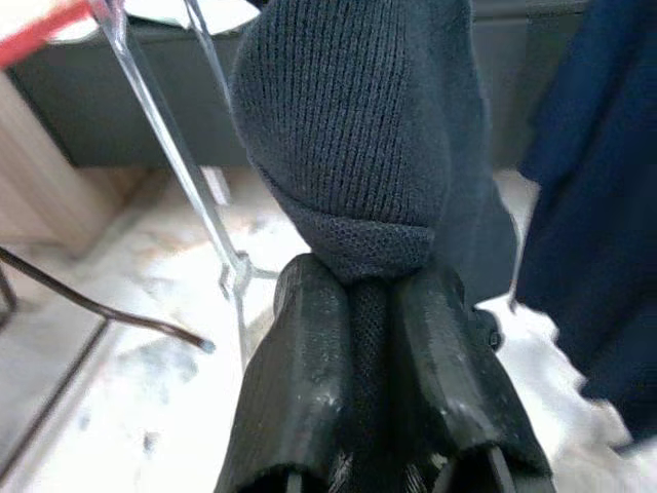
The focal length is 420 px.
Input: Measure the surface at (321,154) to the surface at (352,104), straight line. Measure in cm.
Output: approx 1.0cm
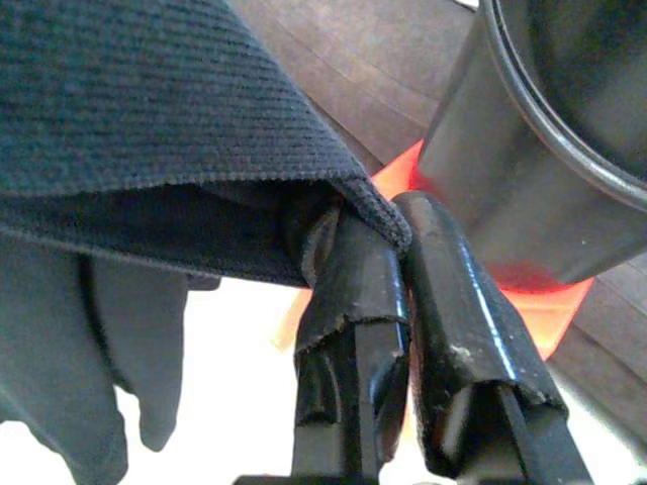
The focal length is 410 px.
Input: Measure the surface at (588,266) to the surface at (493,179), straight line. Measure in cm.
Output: approx 14.0cm
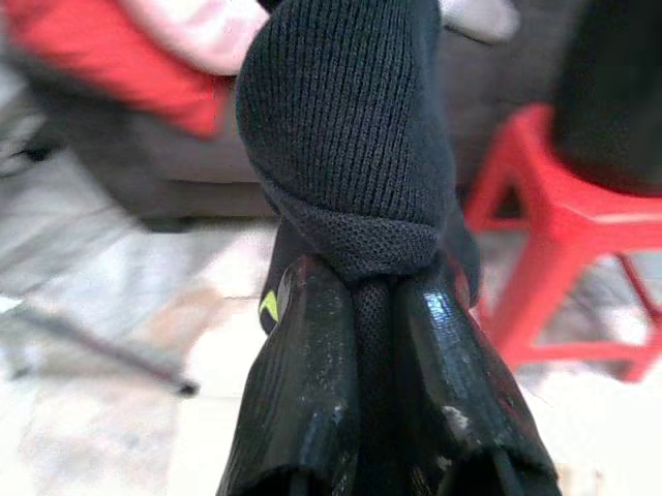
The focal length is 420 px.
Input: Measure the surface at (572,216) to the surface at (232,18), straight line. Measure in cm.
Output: approx 59.4cm
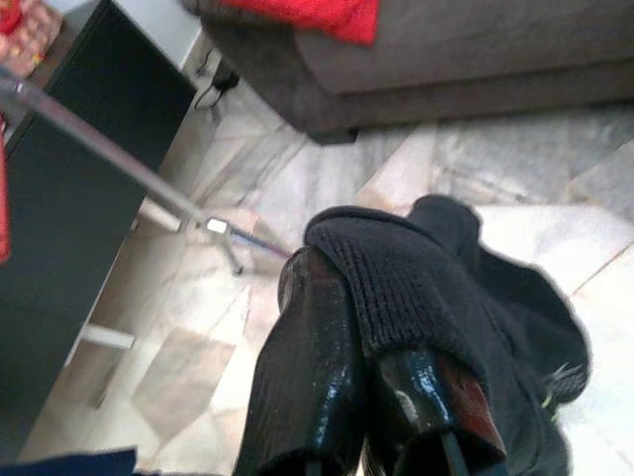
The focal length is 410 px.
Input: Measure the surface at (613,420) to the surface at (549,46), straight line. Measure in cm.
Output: approx 57.0cm
